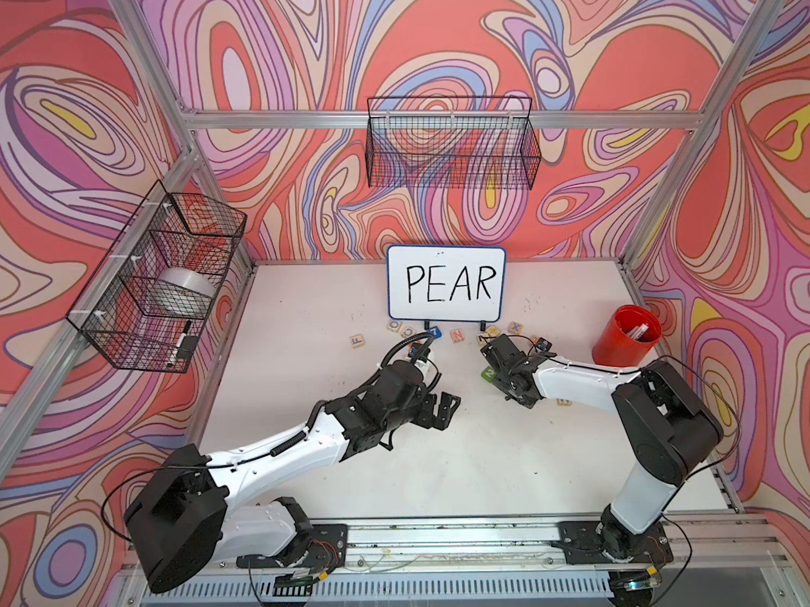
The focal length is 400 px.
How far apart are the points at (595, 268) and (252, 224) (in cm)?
105.5
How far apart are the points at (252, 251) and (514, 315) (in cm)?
81.4
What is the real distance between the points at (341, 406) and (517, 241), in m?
0.81
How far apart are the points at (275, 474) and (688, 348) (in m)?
1.00
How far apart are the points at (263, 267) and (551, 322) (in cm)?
87.6
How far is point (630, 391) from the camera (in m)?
0.50
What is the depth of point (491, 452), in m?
0.87
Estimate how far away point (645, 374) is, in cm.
53.1
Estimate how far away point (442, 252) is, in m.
0.99
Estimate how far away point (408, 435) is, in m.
0.88
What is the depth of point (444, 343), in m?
1.04
